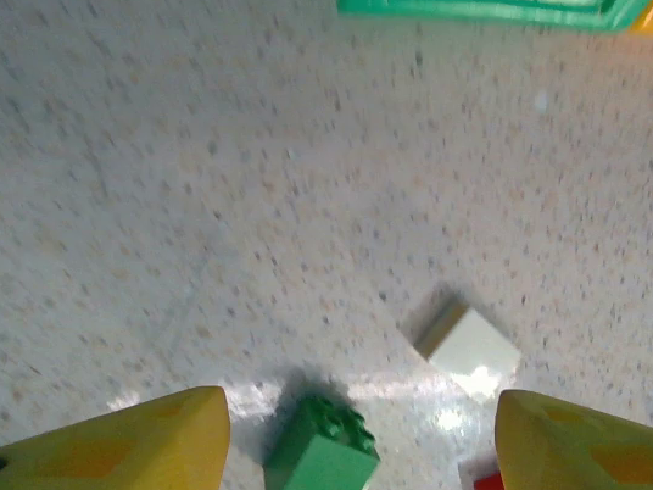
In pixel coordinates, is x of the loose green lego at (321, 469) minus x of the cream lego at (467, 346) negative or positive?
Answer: Negative.
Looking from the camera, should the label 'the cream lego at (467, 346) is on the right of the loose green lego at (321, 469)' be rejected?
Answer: No.
